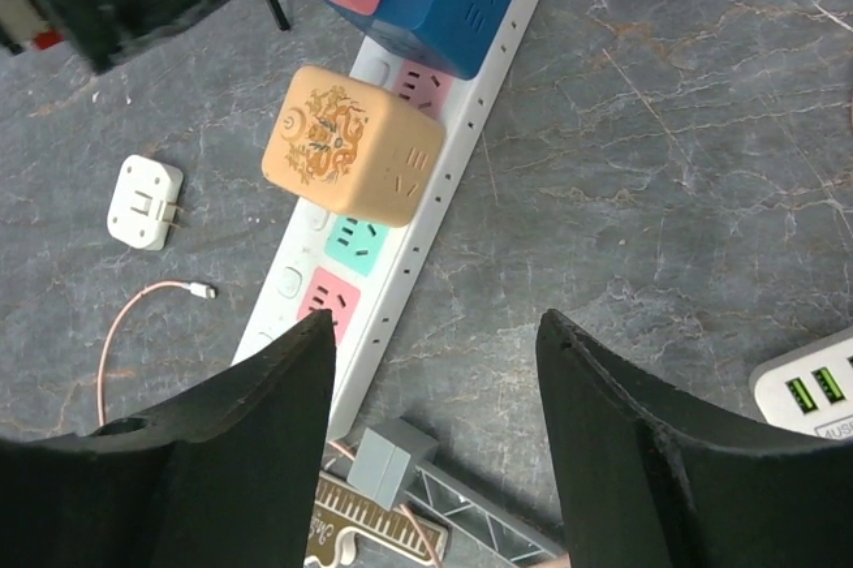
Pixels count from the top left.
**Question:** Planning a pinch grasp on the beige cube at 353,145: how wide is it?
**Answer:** 7.4 centimeters

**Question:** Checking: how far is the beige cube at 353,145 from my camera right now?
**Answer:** 23.5 centimeters

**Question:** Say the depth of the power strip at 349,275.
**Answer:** 30.1 centimeters

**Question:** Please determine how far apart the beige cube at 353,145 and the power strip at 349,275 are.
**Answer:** 8.8 centimeters

